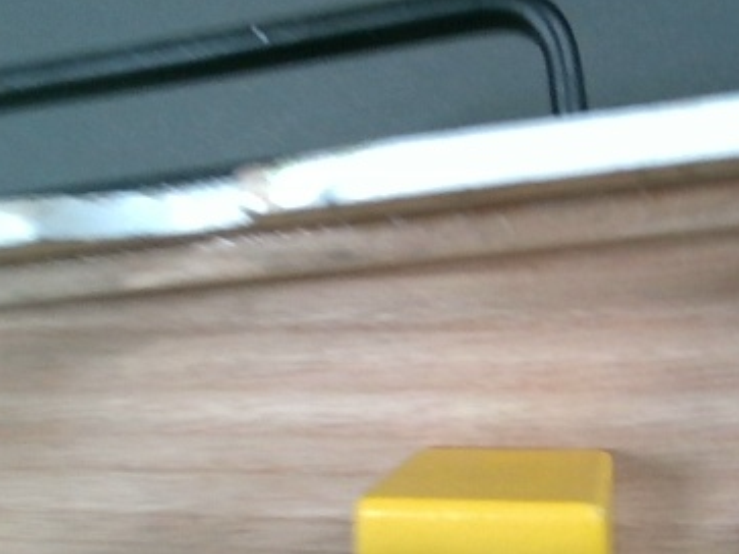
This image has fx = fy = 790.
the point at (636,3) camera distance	11.1 in.
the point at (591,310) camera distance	7.2 in.
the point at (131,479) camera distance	8.6 in.
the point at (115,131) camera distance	13.5 in.
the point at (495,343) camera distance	7.4 in.
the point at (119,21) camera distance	13.3 in.
